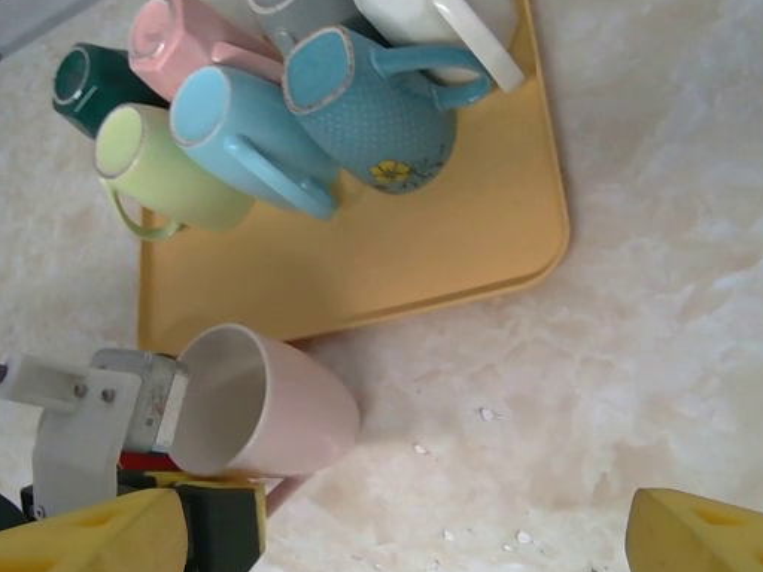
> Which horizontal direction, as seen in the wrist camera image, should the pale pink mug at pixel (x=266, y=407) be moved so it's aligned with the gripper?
Right.
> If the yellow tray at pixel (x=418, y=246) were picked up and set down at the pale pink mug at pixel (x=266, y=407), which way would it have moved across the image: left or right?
Left.
